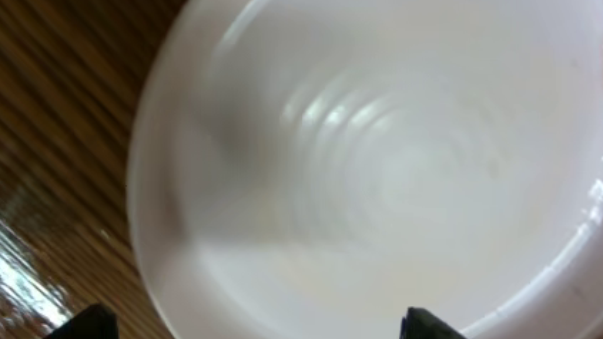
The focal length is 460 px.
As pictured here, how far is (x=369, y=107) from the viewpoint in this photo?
15.7cm

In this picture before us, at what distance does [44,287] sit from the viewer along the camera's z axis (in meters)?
0.151

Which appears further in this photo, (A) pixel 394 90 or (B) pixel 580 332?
(B) pixel 580 332

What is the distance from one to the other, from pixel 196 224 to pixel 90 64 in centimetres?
6.1

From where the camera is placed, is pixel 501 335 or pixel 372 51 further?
pixel 501 335

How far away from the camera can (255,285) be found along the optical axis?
0.168 metres

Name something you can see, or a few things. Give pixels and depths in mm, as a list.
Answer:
- white plate [414, 150]: 166 mm

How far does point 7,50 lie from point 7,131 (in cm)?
2.4

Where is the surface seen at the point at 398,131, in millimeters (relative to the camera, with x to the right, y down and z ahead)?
(33, -13, 163)

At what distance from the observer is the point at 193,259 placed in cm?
15.7

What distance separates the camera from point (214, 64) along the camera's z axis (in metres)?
0.142

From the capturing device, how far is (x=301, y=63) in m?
0.147

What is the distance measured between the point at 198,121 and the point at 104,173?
3.4 centimetres

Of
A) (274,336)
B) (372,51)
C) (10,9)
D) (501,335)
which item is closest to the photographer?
(10,9)

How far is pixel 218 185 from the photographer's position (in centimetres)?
15.3

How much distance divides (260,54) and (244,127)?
2.4 cm

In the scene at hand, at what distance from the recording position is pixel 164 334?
16.9 centimetres

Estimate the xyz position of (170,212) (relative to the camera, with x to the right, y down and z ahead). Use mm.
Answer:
(-44, 14, 150)
